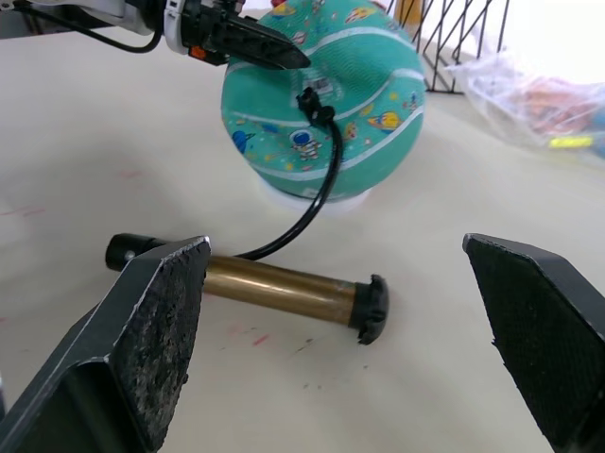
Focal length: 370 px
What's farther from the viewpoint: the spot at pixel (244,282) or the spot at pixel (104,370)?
The spot at pixel (244,282).
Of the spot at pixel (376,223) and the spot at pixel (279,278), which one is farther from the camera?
The spot at pixel (376,223).
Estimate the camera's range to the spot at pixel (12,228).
29.9 cm.
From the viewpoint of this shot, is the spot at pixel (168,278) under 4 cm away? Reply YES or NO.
NO.
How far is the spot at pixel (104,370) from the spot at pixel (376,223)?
28.6 cm.
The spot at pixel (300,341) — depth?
23.7 cm.
